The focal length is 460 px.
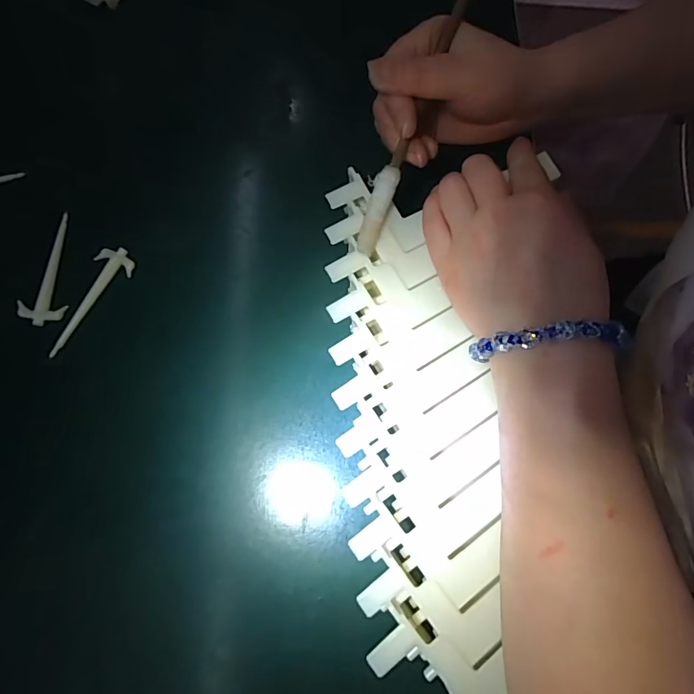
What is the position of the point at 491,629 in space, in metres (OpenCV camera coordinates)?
(0.072, 0.140, 0.231)

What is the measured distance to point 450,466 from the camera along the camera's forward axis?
250 millimetres

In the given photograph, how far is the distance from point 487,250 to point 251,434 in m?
0.402

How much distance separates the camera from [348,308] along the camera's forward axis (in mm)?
271

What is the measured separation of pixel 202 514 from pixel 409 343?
337 mm

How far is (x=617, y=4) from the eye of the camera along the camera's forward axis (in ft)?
1.809

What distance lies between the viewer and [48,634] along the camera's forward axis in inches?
14.79

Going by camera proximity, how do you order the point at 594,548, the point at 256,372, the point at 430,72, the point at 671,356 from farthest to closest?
1. the point at 256,372
2. the point at 430,72
3. the point at 671,356
4. the point at 594,548

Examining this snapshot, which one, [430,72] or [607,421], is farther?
[430,72]

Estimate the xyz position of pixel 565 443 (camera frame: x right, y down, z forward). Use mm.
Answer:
(94, 41, 196)

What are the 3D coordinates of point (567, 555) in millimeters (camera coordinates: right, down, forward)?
(89, 84, 186)

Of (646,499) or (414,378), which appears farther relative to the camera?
(414,378)

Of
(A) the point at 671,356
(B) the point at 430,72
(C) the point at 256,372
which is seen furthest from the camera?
(C) the point at 256,372

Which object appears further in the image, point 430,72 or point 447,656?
point 430,72

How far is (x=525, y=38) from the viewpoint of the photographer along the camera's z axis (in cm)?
58.9

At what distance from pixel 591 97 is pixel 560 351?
0.198 meters

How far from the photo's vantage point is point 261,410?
572mm

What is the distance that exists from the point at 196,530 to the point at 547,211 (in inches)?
17.26

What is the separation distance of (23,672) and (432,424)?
1.167 ft

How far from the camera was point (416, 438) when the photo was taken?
0.254 metres

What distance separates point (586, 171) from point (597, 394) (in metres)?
0.648

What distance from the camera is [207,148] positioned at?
596 mm

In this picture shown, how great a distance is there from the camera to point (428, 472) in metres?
0.250
